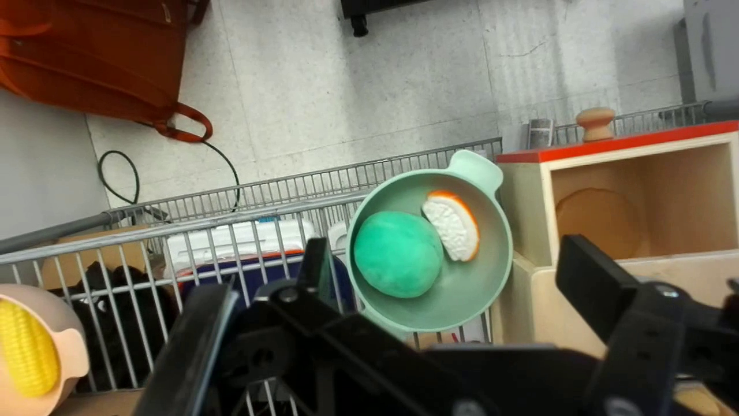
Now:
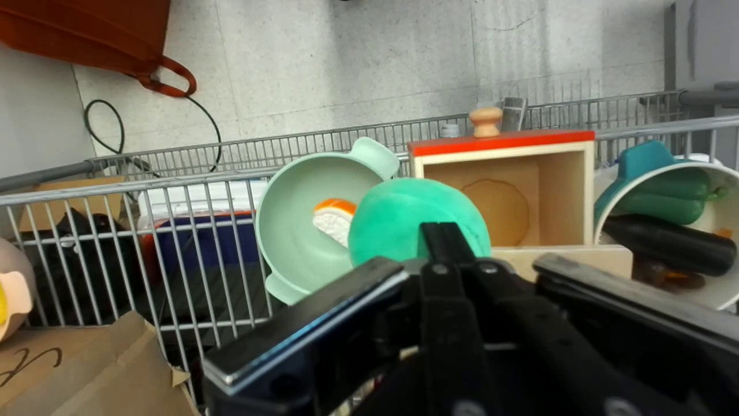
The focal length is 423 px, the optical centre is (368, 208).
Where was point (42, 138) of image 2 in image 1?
[57, 192]
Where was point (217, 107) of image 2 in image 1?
[234, 150]
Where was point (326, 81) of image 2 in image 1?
[344, 117]
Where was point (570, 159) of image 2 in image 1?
[700, 156]
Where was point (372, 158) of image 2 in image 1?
[473, 170]
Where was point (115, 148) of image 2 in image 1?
[130, 198]
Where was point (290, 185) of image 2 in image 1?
[375, 209]
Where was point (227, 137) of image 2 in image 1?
[245, 180]
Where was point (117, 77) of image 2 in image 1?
[131, 126]
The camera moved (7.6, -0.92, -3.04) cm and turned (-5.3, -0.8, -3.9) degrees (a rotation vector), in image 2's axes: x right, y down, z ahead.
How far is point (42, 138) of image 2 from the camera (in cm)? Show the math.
Match in image 1: (57, 192)
Lens distortion: small
With the camera's turn undone = (57, 192) rotated by (5.3, 0.8, 3.9) degrees = (66, 132)
Shift in x = 66 - 42 = 24 px
Pixels from centre = 66 - 368 = -302 px
Depth = (focal length × move right - pixels from centre × move ahead) / shift = (423 × 7.6 - (-302) × (-3.04)) / 24 = (3214.8 - 918.08) / 24 = 2296.72 / 24 = 95.7 cm
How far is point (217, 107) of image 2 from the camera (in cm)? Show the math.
Match in image 1: (234, 150)
Lens distortion: small
With the camera's turn undone = (234, 150) rotated by (5.3, 0.8, 3.9) degrees = (244, 101)
Shift in x = 244 - 217 = 27 px
Pixels from centre = 244 - 368 = -124 px
Depth = (focal length × move right - pixels from centre × move ahead) / shift = (423 × 7.6 - (-124) × (-3.04)) / 27 = (3214.8 - 376.96) / 27 = 2837.84 / 27 = 105.1 cm
